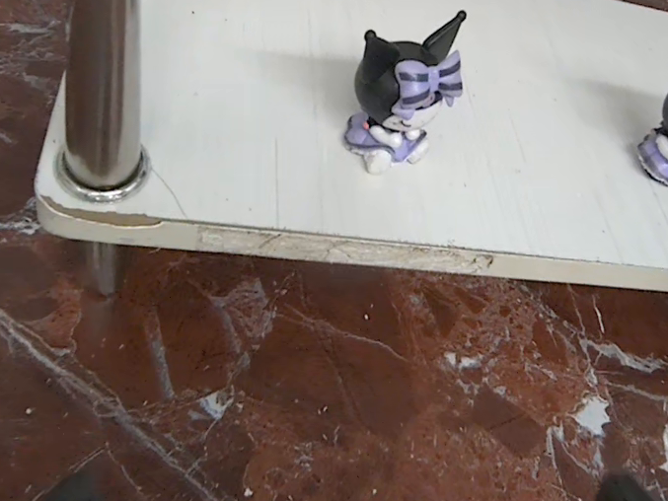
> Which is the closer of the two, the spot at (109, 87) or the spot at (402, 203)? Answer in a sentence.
In the depth comparison of the spot at (109, 87) and the spot at (402, 203), the closer one is the spot at (109, 87).
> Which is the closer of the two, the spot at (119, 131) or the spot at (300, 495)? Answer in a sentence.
In the depth comparison of the spot at (119, 131) and the spot at (300, 495), the closer one is the spot at (119, 131).
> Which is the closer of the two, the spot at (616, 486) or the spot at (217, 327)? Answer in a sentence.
In the depth comparison of the spot at (616, 486) and the spot at (217, 327), the closer one is the spot at (616, 486).
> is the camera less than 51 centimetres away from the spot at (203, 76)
yes
